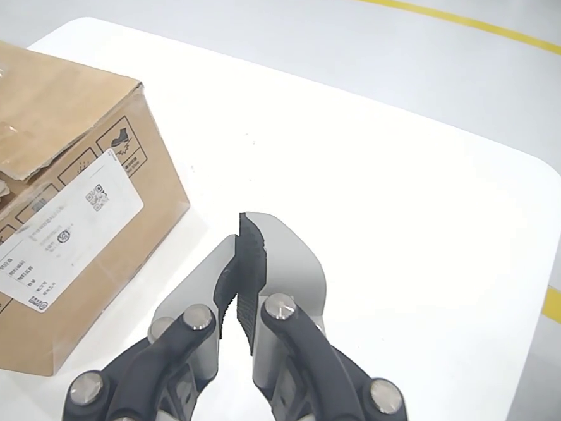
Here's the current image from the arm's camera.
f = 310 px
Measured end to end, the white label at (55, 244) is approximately 0.128 meters.
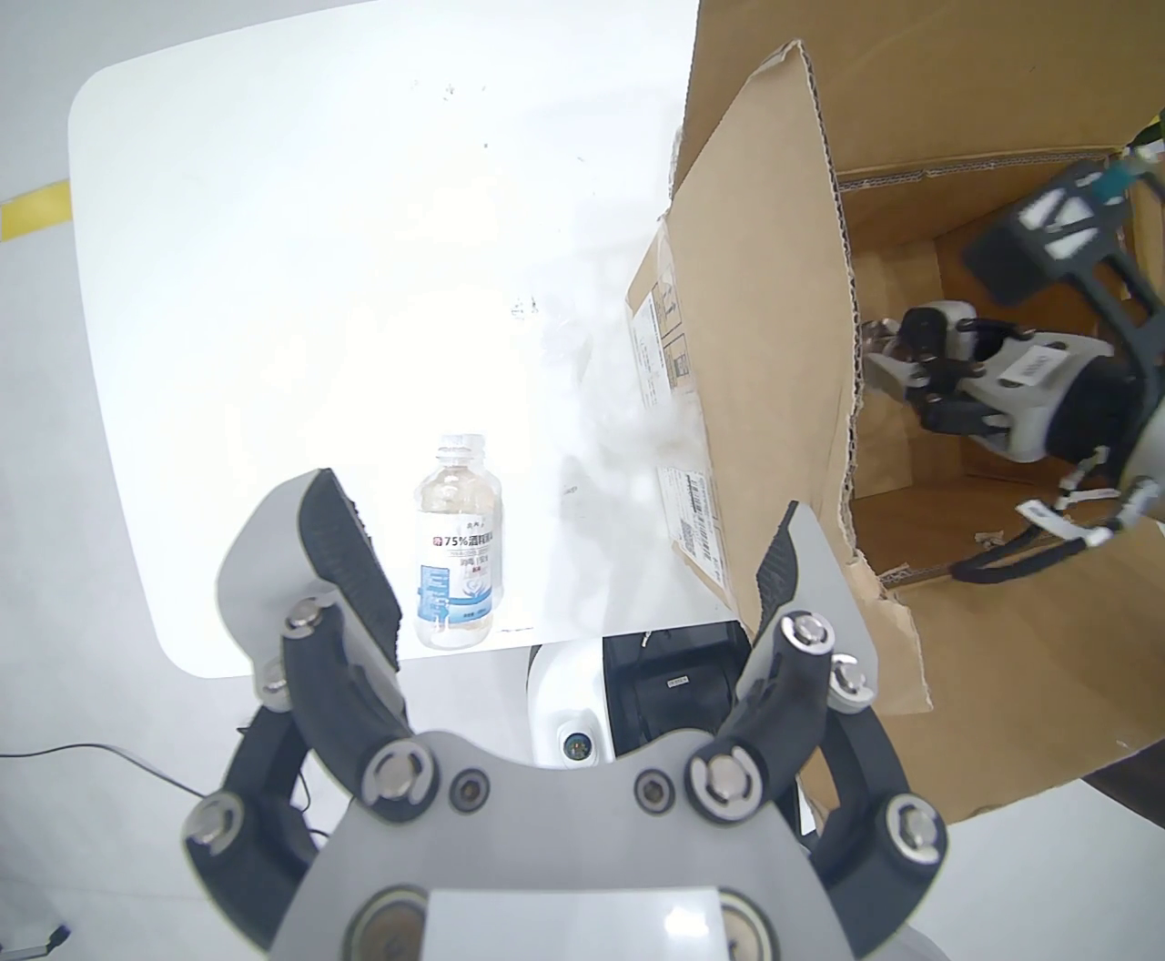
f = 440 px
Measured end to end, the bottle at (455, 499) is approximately 0.178 meters.
